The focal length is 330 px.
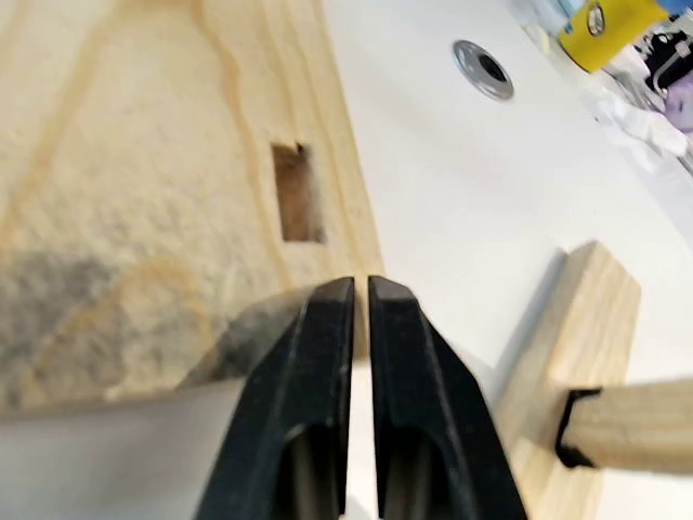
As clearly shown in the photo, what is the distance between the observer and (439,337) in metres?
0.069

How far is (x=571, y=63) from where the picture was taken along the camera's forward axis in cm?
38.0

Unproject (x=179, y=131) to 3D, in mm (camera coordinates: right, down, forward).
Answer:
(-52, -44, 100)

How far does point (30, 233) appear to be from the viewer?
7.6 cm

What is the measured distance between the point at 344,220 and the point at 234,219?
37 millimetres

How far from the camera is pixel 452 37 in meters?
0.259

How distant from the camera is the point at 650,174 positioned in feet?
1.154

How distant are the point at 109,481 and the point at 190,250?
2.30 inches

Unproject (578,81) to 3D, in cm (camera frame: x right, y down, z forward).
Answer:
(25.4, -21.7, 36.5)

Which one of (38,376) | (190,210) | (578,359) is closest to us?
(38,376)

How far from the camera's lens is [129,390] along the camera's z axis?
2.86 inches

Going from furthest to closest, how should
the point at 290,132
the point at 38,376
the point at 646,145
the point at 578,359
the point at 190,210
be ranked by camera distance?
the point at 646,145 → the point at 578,359 → the point at 290,132 → the point at 190,210 → the point at 38,376

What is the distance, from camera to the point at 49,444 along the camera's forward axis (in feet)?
0.244

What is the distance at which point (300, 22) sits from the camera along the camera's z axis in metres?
0.141

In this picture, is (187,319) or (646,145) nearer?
(187,319)

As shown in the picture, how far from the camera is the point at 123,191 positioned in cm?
8.6

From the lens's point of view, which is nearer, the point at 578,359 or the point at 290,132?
the point at 290,132

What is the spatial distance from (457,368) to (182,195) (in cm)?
8.4

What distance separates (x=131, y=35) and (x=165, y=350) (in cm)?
10.6

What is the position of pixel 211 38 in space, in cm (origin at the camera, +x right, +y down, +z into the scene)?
(-5.1, -8.8, 12.1)

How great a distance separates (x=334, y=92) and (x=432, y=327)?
11.2cm
